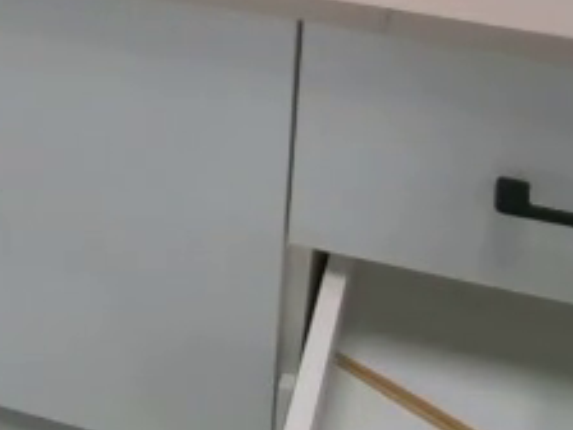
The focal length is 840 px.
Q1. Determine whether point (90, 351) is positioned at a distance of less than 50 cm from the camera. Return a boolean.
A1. False

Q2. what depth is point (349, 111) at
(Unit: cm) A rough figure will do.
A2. 54 cm

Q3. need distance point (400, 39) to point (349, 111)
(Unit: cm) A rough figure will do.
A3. 7 cm

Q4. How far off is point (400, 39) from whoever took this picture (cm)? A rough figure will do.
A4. 49 cm

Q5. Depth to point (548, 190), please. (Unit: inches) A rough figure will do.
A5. 22 in

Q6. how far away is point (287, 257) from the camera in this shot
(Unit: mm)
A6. 662 mm

